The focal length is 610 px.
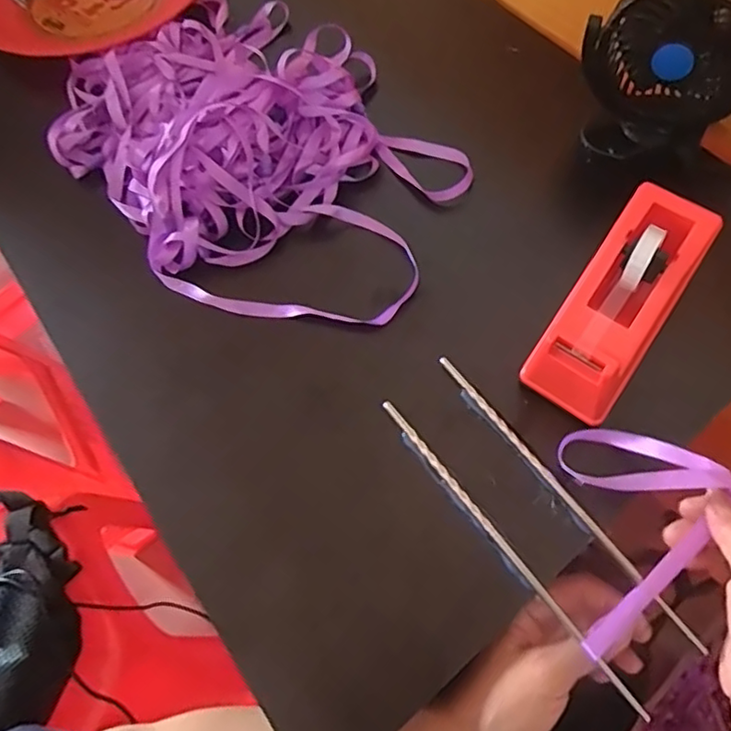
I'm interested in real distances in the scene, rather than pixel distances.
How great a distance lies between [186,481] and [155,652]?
35.0 centimetres

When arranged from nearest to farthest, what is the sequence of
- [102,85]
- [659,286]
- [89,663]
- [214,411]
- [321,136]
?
[659,286] → [214,411] → [321,136] → [102,85] → [89,663]

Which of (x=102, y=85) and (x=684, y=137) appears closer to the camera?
(x=684, y=137)

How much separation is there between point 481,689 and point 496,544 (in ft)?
0.246

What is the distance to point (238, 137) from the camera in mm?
456

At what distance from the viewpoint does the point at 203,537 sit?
0.412 m

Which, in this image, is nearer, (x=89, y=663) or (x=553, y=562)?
(x=553, y=562)

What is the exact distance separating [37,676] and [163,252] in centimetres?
44.2

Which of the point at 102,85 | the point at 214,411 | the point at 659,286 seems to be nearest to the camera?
the point at 659,286

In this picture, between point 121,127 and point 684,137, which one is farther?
point 121,127

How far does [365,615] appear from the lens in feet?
1.243

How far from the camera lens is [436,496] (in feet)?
1.270

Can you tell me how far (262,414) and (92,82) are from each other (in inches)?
13.76

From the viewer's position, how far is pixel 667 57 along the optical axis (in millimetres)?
384

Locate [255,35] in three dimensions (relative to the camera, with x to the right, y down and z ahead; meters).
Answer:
(-0.104, -0.320, 0.578)

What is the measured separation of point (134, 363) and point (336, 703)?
256 millimetres

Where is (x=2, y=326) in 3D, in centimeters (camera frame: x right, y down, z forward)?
(-73.2, -8.9, 135.6)

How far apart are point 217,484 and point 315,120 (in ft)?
0.947

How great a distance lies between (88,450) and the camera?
3.617ft

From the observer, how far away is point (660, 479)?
34.0 cm

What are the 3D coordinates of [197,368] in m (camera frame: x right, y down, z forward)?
(-0.114, 0.000, 0.449)

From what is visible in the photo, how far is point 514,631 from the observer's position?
1.198ft

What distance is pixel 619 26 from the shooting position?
1.294 ft
